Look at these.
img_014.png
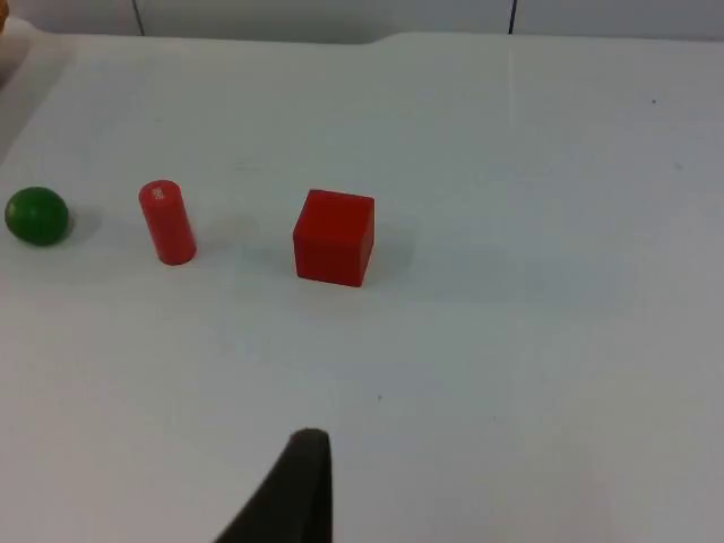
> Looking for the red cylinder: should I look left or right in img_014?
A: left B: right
A
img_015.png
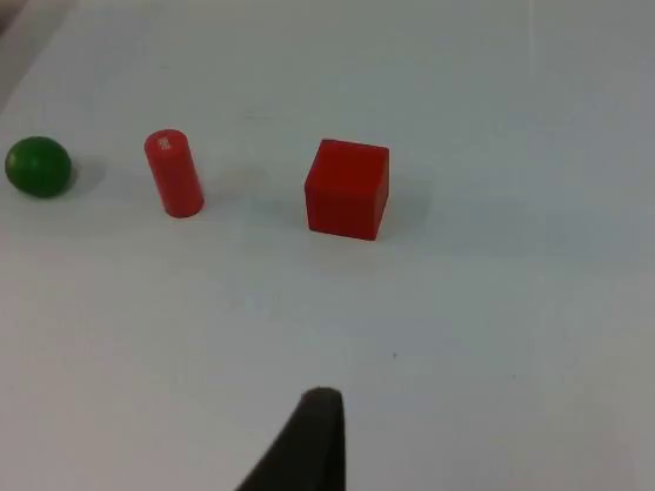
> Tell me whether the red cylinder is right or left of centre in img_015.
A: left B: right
A
